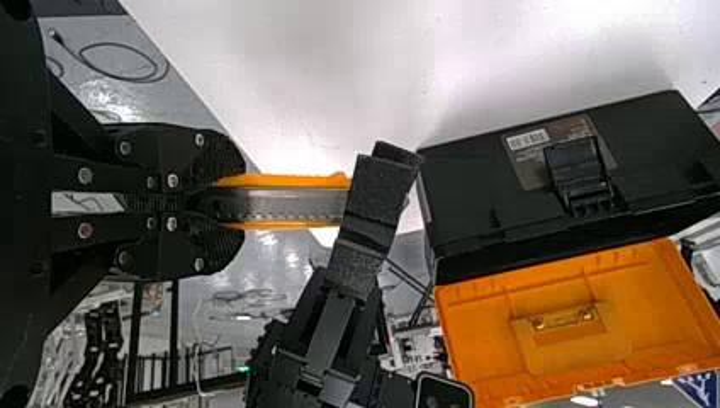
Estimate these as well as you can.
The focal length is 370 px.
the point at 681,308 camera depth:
52.6 cm
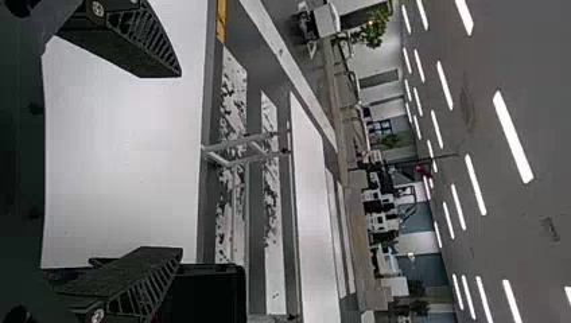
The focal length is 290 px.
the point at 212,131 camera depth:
207.5 cm
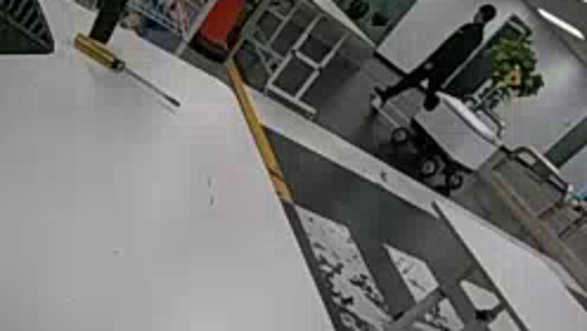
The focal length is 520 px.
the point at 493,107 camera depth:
731.9 cm
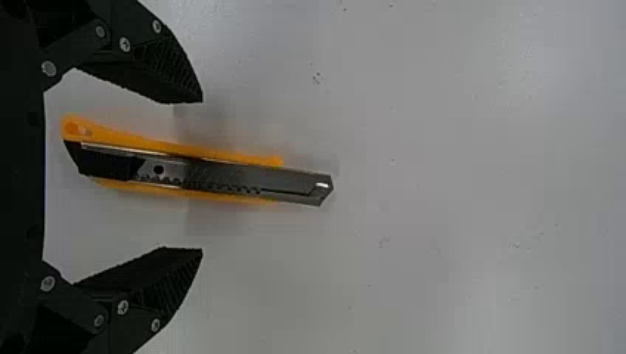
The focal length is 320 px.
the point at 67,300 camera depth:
9.7 cm
